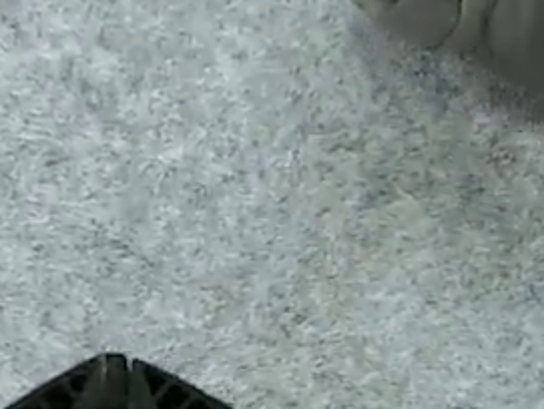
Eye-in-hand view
closer to camera: the spot at (105, 321) or the spot at (91, 391)? Format: JSON

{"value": "spot at (91, 391)"}

how far away is the spot at (392, 229) from the camera in this shot
I need it in mm. Format: JSON

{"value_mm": 208}

Please report the distance between the lens and the spot at (179, 71). I need it in mm. Format: JSON

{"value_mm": 191}

Work out how far the spot at (45, 27) is from the camera's viewpoint. I need it in mm. Format: JSON

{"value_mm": 185}

Camera-to-spot at (3, 291) range (mm)? Format: JSON

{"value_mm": 204}

